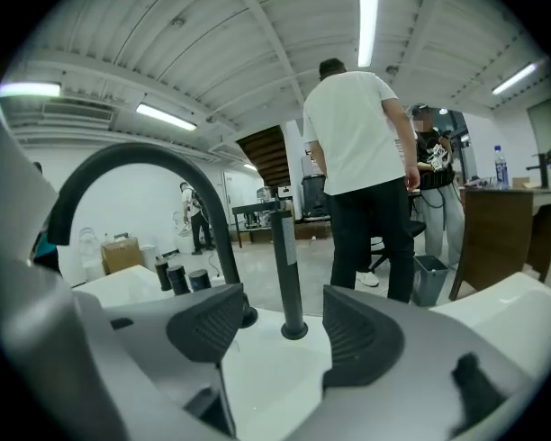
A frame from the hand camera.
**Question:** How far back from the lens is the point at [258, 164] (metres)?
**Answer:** That's 4.355 metres.

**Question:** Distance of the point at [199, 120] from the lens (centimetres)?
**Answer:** Depth: 238.6 centimetres.

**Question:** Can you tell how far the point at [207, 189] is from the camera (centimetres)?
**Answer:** It's about 16.3 centimetres away.

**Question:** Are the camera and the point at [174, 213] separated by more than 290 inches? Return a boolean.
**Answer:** false

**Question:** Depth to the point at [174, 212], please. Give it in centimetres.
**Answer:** Roughly 304.5 centimetres from the viewpoint.

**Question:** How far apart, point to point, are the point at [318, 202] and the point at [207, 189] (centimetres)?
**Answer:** They're about 296.1 centimetres apart.

